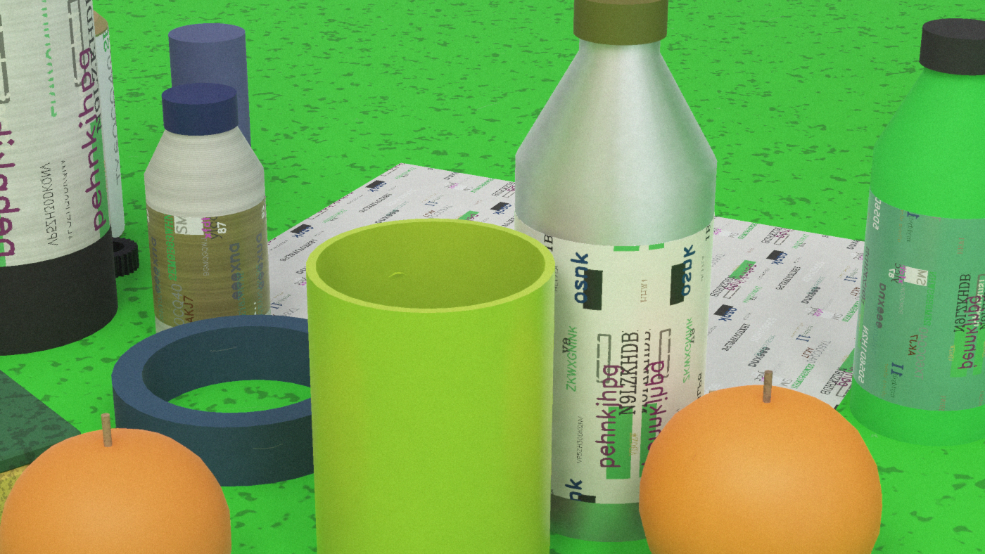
[request] The mug at (431,389) — depth (cm)? Answer in JSON.
[reply] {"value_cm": 51.4}
[request] how far away is the bottle at (618,259) from the camera in this shot
In cm, please. Answer in JSON.
[reply] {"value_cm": 55.7}
[request] The spot at (181,232) farther than the spot at (617,250) by (cm)? Answer in JSON.
[reply] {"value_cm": 14.8}
